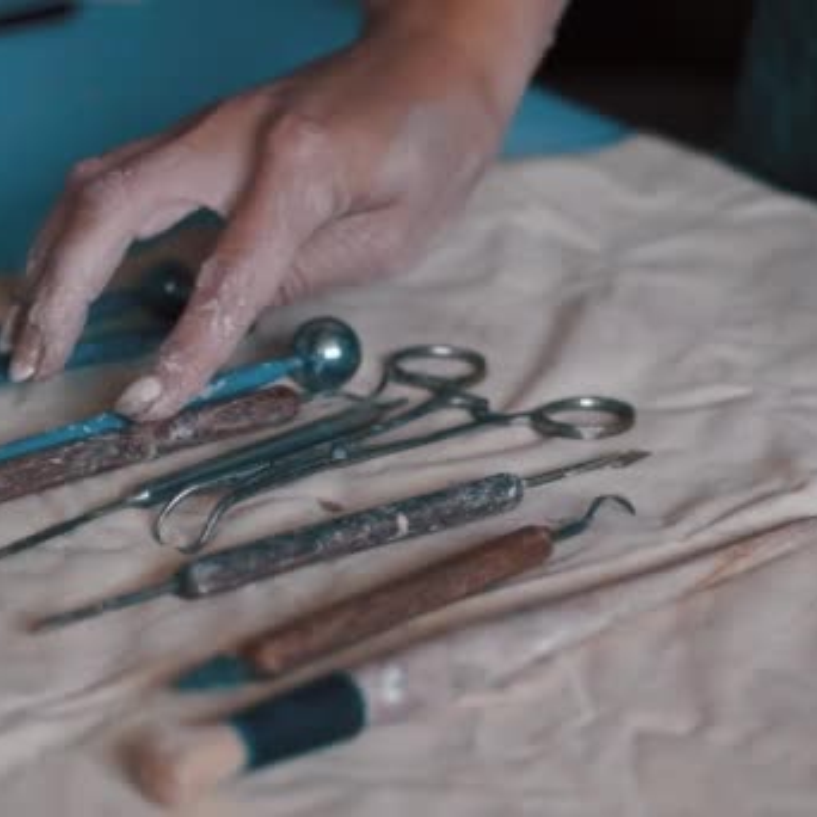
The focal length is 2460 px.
Question: I'd like the real length of the turquoise handled tool located at 340,538, please. [metres]
Answer: 0.156

Question: What distance is the blue handled tool located at 304,366 from the camera at in metres?
Answer: 0.678

Question: So how far away from us is the turquoise handled tool located at 340,538 in this picture in metres?
Answer: 0.606

